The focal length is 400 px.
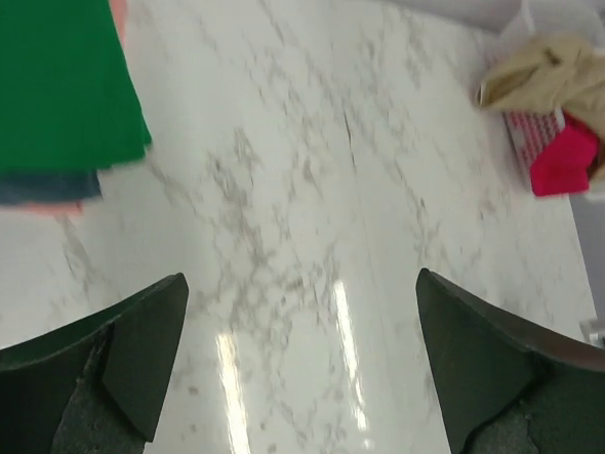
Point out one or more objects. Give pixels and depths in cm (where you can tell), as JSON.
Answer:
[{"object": "slate blue-grey tee", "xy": [28, 191], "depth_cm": 30.0}, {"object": "salmon pink tee", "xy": [117, 5]}]

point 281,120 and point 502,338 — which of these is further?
point 281,120

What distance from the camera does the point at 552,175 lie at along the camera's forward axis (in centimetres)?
60.9

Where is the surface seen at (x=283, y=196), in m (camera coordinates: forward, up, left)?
(0.465, 0.035, 0.022)

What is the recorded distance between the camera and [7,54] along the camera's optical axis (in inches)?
12.01

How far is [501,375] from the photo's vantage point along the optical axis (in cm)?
8.5

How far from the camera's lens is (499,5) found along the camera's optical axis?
26.50 inches

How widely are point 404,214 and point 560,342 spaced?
47.8cm

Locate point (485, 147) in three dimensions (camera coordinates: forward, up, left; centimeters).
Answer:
(67.1, 13.4, -30.7)

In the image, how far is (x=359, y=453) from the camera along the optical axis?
1.477ft

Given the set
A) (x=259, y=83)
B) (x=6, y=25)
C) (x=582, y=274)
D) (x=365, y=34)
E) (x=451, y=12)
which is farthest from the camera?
(x=582, y=274)

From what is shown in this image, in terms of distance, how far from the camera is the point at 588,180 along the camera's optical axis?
590mm

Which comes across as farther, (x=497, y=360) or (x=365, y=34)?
(x=365, y=34)

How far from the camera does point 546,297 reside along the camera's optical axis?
677mm

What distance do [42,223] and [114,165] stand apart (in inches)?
3.29

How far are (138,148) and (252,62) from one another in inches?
8.02

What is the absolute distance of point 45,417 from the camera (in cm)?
6.8

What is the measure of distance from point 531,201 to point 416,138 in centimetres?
28.0
